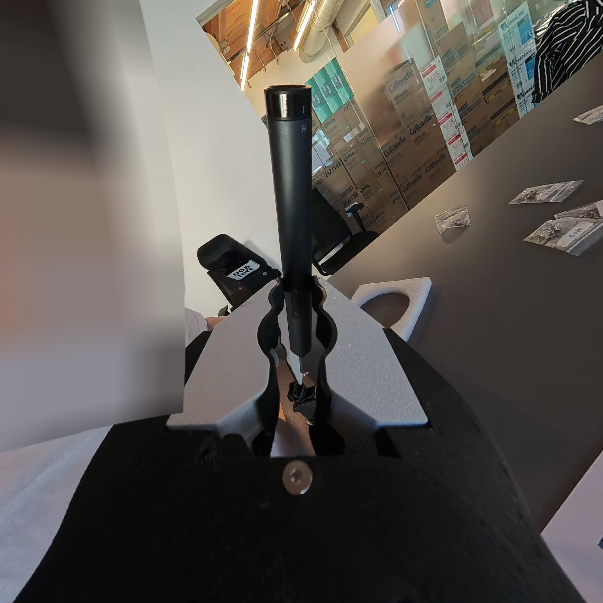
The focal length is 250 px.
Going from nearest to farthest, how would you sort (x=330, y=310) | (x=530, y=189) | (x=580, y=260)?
(x=330, y=310) → (x=580, y=260) → (x=530, y=189)

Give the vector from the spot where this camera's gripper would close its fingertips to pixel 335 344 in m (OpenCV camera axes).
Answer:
(0.014, 0.028, -0.065)

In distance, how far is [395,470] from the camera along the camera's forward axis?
0.051m

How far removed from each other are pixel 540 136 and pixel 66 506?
2.596 ft

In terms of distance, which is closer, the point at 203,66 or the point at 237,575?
the point at 237,575

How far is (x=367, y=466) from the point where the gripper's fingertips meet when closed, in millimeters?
113

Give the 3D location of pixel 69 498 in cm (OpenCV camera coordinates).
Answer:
(-17.2, 14.6, 18.8)

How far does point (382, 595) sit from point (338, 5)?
6126 millimetres

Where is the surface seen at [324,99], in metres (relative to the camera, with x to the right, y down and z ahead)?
(0.212, -1.836, 2.294)

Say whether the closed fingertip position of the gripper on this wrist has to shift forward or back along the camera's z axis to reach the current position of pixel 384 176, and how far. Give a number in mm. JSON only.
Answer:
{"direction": "forward", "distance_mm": 2524}

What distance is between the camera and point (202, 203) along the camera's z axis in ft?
7.114

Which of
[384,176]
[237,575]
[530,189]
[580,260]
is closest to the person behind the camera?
[237,575]

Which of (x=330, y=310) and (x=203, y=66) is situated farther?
(x=203, y=66)

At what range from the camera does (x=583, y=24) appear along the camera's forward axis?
53.42 inches

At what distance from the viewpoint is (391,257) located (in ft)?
1.497

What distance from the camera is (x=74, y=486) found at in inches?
7.62

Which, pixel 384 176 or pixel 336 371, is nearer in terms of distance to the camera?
pixel 336 371

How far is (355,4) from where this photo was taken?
439.4cm

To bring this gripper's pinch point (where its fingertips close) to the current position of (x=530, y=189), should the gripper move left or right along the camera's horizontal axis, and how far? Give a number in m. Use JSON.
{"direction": "right", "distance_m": 0.329}

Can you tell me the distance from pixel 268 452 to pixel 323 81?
289.8cm

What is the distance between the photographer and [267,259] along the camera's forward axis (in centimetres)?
247.2

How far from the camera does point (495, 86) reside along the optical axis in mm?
2699

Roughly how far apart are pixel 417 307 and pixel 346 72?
9.388 ft

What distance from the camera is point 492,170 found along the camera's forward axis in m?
0.467

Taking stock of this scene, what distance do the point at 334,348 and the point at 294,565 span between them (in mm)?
55

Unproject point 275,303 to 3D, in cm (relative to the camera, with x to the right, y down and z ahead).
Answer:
(-1.2, 0.1, 11.6)

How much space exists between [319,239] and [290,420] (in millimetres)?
2224
